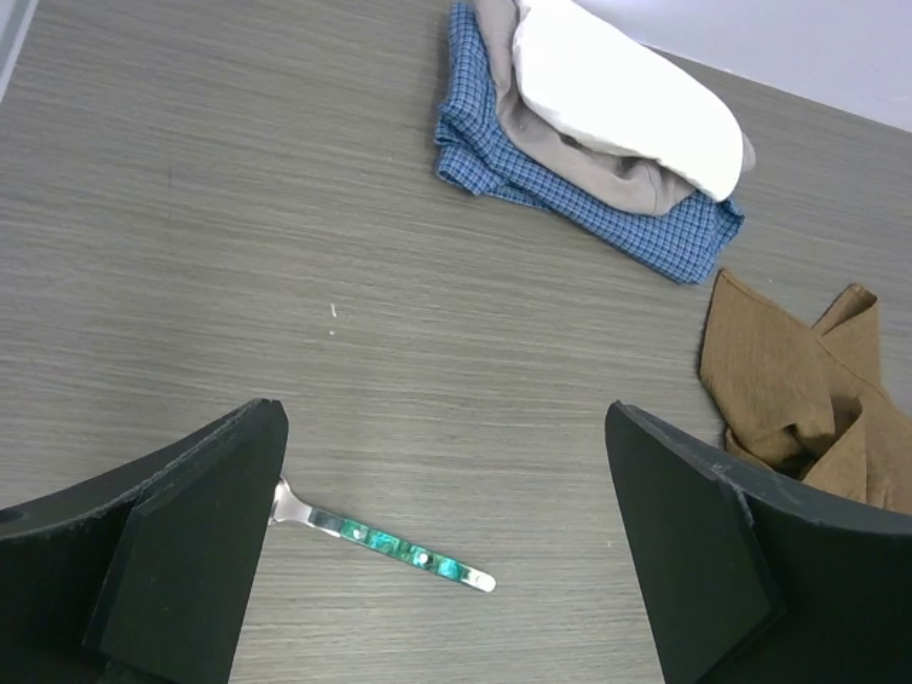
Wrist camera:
Distance from the claw tips to the blue checked cloth near (679,242) is estimated at 431 mm.
